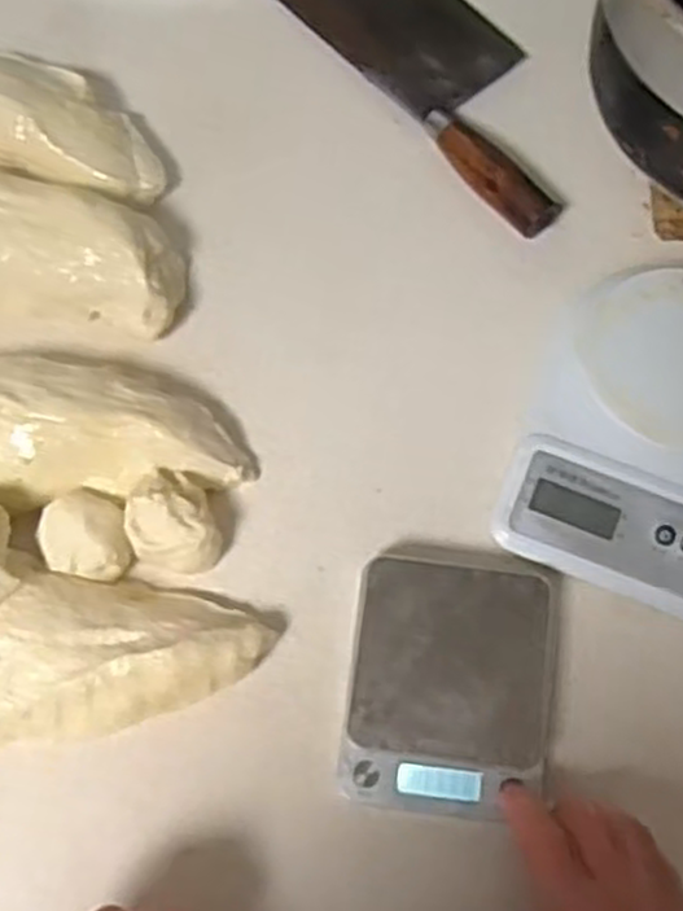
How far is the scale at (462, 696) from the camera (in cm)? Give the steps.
Edges: (447, 546), (447, 813)
Real size ≈ 14.1 cm
Size in pixels = 813 − 546 = 267 px
Focal length ≈ 970 px
Distance = focal length × real size / size in pixels = 970 × 14.1 / 267 = 51.2 cm
